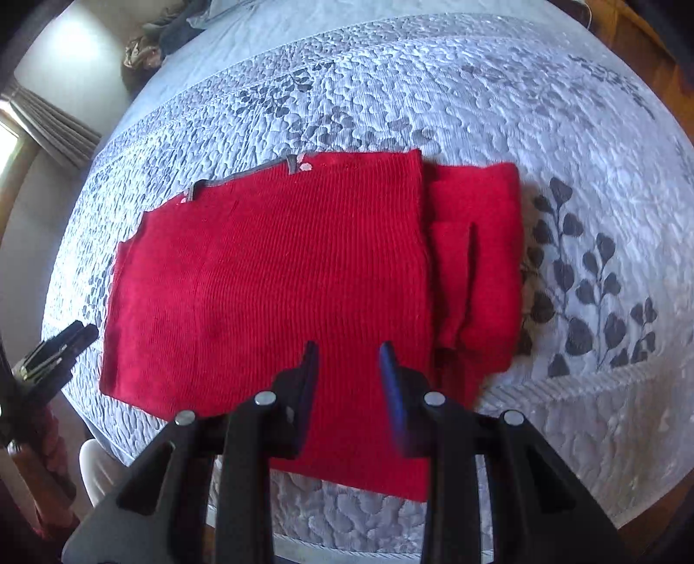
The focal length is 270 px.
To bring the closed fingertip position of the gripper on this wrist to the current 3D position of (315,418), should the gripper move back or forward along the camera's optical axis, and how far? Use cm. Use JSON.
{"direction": "forward", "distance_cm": 2.8}

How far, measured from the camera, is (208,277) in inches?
8.81

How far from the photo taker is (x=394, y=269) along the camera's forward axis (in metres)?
0.161

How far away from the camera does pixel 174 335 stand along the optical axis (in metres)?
0.226

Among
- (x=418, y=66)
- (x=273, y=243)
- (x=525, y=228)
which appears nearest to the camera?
(x=525, y=228)

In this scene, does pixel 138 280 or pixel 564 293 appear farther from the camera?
pixel 138 280

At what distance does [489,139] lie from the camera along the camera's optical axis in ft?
0.633

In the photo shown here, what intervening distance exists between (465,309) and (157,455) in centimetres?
16.1

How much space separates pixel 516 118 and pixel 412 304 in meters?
0.225

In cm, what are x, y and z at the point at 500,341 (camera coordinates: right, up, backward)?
(8.8, -3.2, -13.5)

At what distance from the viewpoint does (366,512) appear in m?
0.148

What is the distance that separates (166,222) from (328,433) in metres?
0.327

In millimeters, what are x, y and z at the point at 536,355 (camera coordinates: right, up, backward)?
(129, -48, -145)

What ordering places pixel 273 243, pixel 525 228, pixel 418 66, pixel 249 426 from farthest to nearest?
1. pixel 418 66
2. pixel 273 243
3. pixel 525 228
4. pixel 249 426

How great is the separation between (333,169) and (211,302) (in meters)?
0.162

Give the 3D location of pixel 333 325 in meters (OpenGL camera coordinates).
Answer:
(-0.009, -0.025, -0.166)

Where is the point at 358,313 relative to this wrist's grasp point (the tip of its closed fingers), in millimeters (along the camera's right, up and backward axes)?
(5, 20, -33)

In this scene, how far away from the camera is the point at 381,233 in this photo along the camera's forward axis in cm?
17.5

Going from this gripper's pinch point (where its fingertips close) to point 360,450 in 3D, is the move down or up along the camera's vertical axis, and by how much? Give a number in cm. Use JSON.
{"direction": "down", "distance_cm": 7.0}

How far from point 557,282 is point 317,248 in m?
0.180

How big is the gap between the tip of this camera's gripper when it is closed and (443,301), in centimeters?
6.6

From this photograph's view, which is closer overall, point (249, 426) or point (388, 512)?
point (249, 426)

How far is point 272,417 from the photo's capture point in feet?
0.239

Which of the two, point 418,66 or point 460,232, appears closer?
point 460,232

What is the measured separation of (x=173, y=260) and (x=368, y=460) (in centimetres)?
28.7

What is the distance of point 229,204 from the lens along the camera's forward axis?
0.268 meters

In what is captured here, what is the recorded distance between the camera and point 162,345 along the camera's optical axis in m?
0.228
